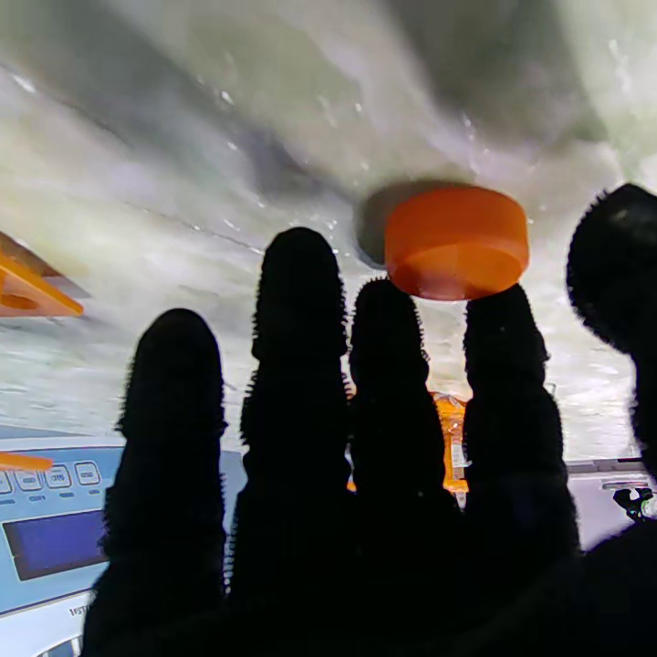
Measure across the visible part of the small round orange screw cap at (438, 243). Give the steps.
Physical span ≈ 3.2 cm
Edges: (384, 247), (526, 239)
Span in pixels = √((526 − 384)² + (247 − 239)²) = 142 px
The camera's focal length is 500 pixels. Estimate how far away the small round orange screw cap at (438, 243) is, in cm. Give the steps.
Depth = focal length × physical span / span in pixels = 500 × 3.2 / 142 = 11.3 cm
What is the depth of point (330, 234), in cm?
12.6
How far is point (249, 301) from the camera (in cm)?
16.6
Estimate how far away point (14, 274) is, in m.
0.13
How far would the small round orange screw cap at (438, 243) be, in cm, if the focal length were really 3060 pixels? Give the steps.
Depth = focal length × physical span / span in pixels = 3060 × 3.2 / 142 = 69.0 cm
